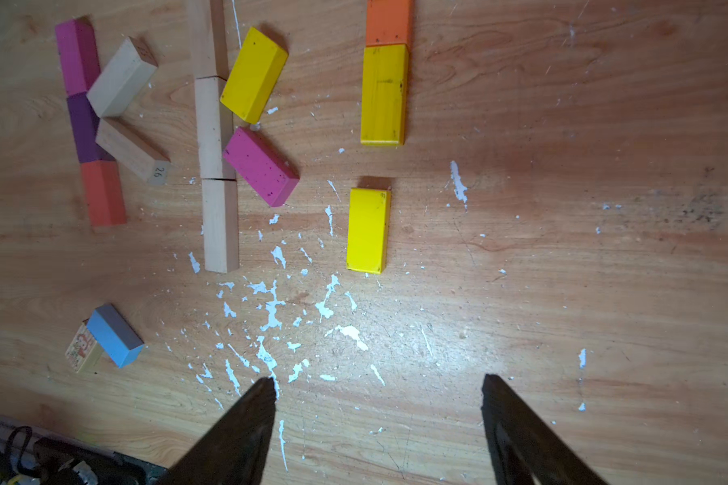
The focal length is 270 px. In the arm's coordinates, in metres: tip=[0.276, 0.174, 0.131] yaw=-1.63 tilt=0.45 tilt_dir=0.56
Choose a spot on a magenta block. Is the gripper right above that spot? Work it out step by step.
Magenta block: at (265, 172)
Going straight down, the gripper lands at: (424, 291)
Offset right in the image ≈ -0.126 m
Offset up in the image ≈ 0.085 m
Image right, in the arm's axes = (cos(yaw), sin(yaw)) = (cos(-1.63), sin(-1.63)) = (-0.059, -0.998)
Image up, in the arm's axes = (-sin(yaw), cos(yaw)) = (0.998, -0.059)
Move = offset right × image right + offset up × image up = -0.126 × (-0.059, -0.998) + 0.085 × (0.998, -0.059) = (0.092, 0.121) m
New position = tip + move = (0.276, 0.174) + (0.092, 0.121) = (0.368, 0.295) m
Length of the move = √(0.092² + 0.121²) = 0.152 m
Lined up (within 0.02 m)? 0.152 ≥ 0.02, so no
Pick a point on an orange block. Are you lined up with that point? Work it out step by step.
Orange block: at (386, 36)
Going straight down, the gripper lands at: (424, 291)
Offset right in the image ≈ -0.027 m
Offset up in the image ≈ 0.166 m
Image right, in the arm's axes = (cos(yaw), sin(yaw)) = (cos(-1.63), sin(-1.63)) = (-0.059, -0.998)
Image up, in the arm's axes = (-sin(yaw), cos(yaw)) = (0.998, -0.059)
Move = offset right × image right + offset up × image up = -0.027 × (-0.059, -0.998) + 0.166 × (0.998, -0.059) = (0.167, 0.017) m
New position = tip + move = (0.276, 0.174) + (0.167, 0.017) = (0.443, 0.191) m
Length of the move = √(0.167² + 0.017²) = 0.168 m
Lined up (within 0.02 m)? 0.168 ≥ 0.02, so no
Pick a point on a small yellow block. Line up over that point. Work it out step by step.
Small yellow block: at (370, 203)
Going straight down, the gripper lands at: (424, 291)
Offset right in the image ≈ -0.039 m
Offset up in the image ≈ 0.063 m
Image right, in the arm's axes = (cos(yaw), sin(yaw)) = (cos(-1.63), sin(-1.63)) = (-0.059, -0.998)
Image up, in the arm's axes = (-sin(yaw), cos(yaw)) = (0.998, -0.059)
Move = offset right × image right + offset up × image up = -0.039 × (-0.059, -0.998) + 0.063 × (0.998, -0.059) = (0.065, 0.035) m
New position = tip + move = (0.276, 0.174) + (0.065, 0.035) = (0.341, 0.209) m
Length of the move = √(0.065² + 0.035²) = 0.074 m
Lined up to begin with (within 0.02 m)? 0.074 ≥ 0.02, so no
